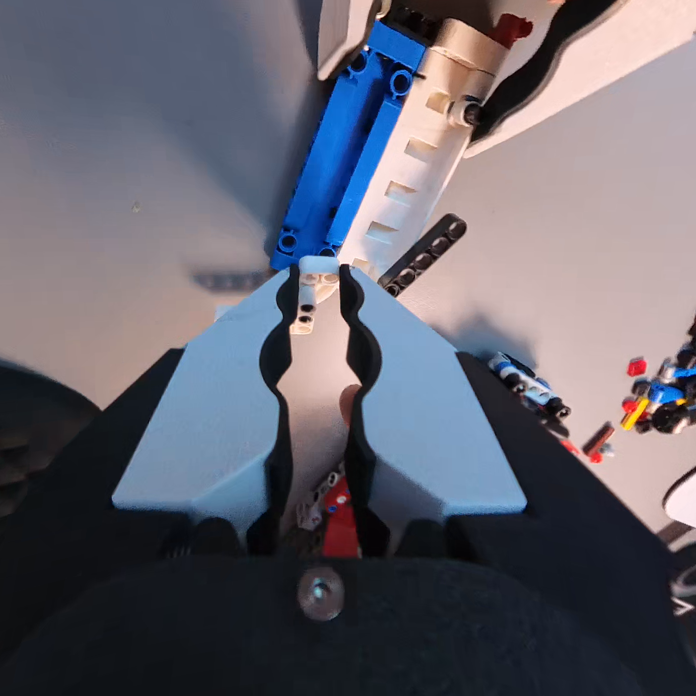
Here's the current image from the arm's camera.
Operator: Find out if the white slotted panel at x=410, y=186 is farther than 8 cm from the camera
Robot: yes
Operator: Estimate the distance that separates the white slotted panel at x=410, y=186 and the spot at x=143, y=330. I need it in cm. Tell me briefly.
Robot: The distance is about 12.4 cm.
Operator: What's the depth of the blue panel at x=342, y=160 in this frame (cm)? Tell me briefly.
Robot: 14.1 cm.
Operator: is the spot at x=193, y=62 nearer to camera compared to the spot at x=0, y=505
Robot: yes
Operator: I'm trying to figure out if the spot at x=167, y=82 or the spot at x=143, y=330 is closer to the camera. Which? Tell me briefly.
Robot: Should be the spot at x=167, y=82.
